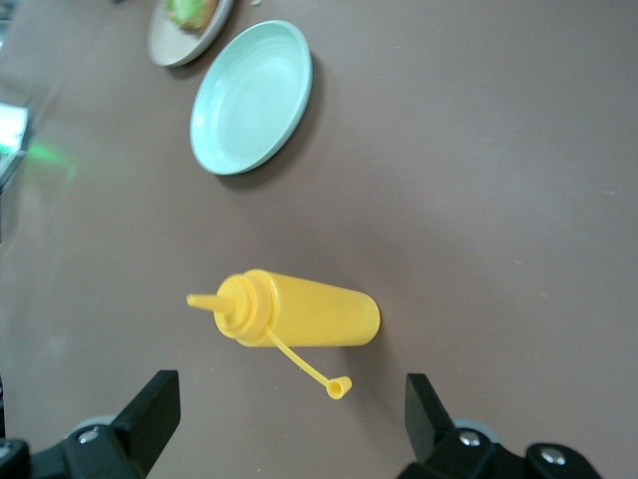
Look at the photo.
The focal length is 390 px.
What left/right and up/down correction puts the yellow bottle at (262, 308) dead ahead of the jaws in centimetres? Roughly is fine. 2 to the left and 1 up
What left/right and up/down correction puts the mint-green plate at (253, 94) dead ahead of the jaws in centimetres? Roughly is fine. 7 to the left and 21 up
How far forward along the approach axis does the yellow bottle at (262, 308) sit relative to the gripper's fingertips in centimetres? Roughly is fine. 6
